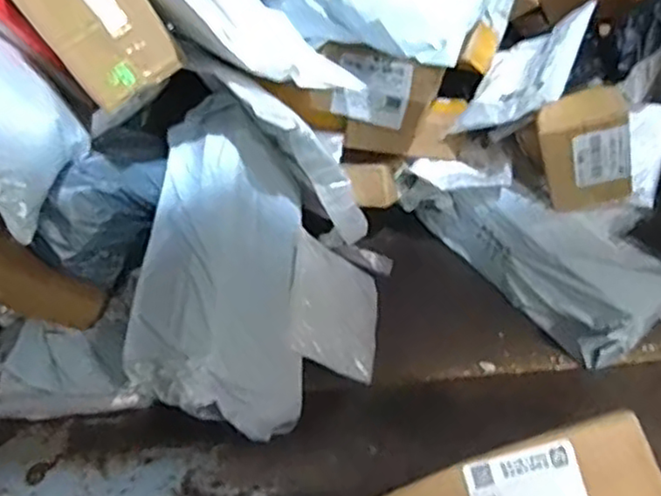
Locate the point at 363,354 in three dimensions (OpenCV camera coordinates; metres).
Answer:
(0.036, 0.114, 0.731)

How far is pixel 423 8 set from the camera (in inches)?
22.83

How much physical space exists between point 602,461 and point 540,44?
1.356 feet

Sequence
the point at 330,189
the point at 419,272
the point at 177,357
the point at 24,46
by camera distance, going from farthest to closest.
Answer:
1. the point at 419,272
2. the point at 330,189
3. the point at 24,46
4. the point at 177,357

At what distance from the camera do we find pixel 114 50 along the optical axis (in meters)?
0.556

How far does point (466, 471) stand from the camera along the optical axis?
1.381ft

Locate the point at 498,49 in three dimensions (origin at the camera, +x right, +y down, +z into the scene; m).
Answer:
(0.179, -0.212, 0.726)

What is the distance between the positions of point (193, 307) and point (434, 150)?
31.7 centimetres

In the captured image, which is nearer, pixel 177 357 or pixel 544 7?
pixel 177 357

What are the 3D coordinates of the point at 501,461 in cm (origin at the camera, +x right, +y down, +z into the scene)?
(10.7, 13.4, 42.6)

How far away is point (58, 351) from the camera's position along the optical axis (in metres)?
0.670

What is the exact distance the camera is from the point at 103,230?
64.4 centimetres

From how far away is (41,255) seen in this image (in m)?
0.644

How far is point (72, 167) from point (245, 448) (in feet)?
0.998

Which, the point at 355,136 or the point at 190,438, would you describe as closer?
the point at 190,438

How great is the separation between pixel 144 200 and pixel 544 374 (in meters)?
0.452

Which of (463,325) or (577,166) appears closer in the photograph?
(577,166)

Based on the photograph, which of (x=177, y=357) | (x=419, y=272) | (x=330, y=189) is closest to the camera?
(x=177, y=357)

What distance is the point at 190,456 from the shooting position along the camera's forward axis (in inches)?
24.24

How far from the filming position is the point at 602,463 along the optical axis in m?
0.438

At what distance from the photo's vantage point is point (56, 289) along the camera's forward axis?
0.684 meters

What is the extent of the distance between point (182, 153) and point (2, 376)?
282mm

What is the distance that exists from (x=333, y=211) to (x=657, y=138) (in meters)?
0.364
